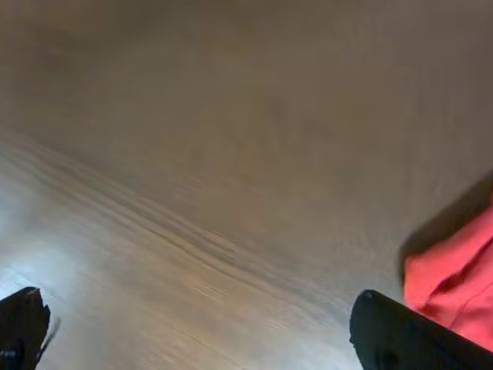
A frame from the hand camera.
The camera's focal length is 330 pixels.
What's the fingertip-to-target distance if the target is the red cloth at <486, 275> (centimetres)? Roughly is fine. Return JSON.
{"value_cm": 24}
